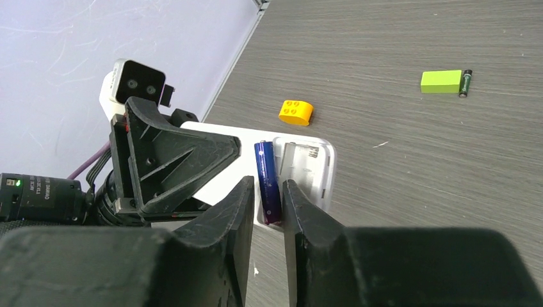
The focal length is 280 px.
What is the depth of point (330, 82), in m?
0.536
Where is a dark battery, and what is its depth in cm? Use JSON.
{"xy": [466, 83], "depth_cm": 40.1}
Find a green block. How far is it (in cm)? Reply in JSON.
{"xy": [440, 81], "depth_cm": 40.5}
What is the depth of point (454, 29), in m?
0.449
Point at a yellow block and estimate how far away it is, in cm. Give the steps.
Location: (295, 112)
Endpoints: (292, 124), (299, 100)
Apparent span = √((299 − 292)² + (124 − 100)²) = 25 px
Real span ≈ 4.8 cm
Distance from the camera = focal length × real span / apparent span = 280 × 4.8 / 25 = 53.8 cm
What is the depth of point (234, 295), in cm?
9.0
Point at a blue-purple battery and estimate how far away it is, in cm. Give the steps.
Location: (266, 179)
Endpoints: (262, 141), (274, 222)
Apparent span = √((274 − 262)² + (222 − 141)²) = 82 px
Real span ≈ 4.2 cm
Distance from the camera = focal length × real span / apparent span = 280 × 4.2 / 82 = 14.3 cm
